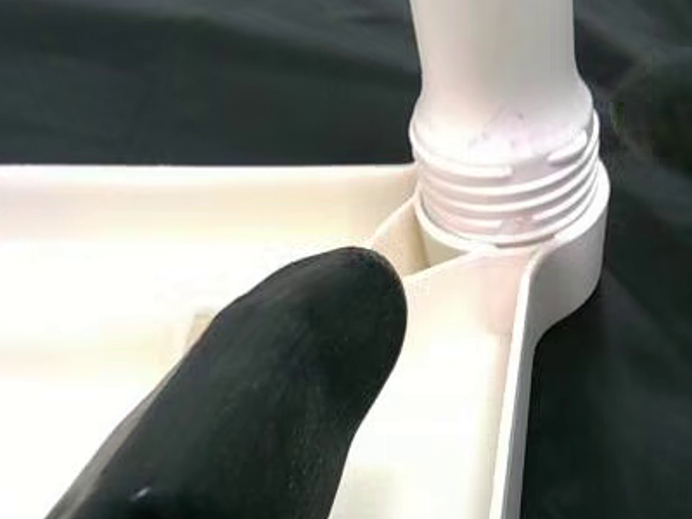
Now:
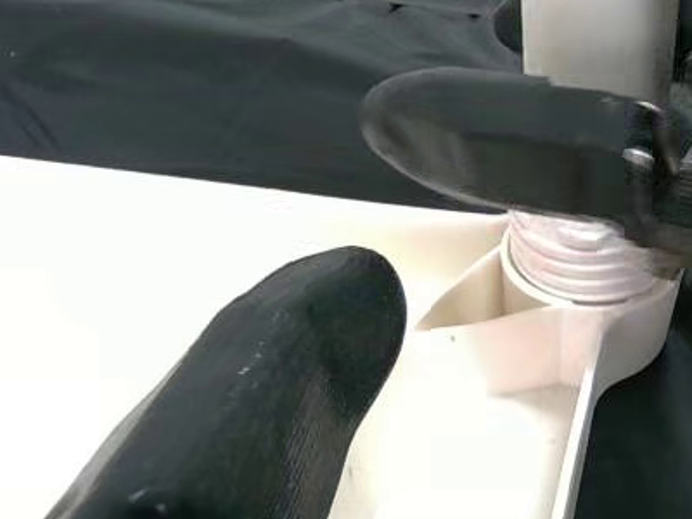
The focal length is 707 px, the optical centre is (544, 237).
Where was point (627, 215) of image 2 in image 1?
moved
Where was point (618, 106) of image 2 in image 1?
moved
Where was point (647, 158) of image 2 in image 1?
moved
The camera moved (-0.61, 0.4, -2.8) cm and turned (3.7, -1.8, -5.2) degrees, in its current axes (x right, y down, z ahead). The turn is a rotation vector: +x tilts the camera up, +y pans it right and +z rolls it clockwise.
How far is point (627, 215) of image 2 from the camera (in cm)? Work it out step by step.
Same point in image 1: it moved, so can't triangulate
Estimated depth ≈ 12.1 cm
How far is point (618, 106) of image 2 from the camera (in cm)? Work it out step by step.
Same point in image 1: it moved, so can't triangulate
Estimated depth ≈ 11.6 cm
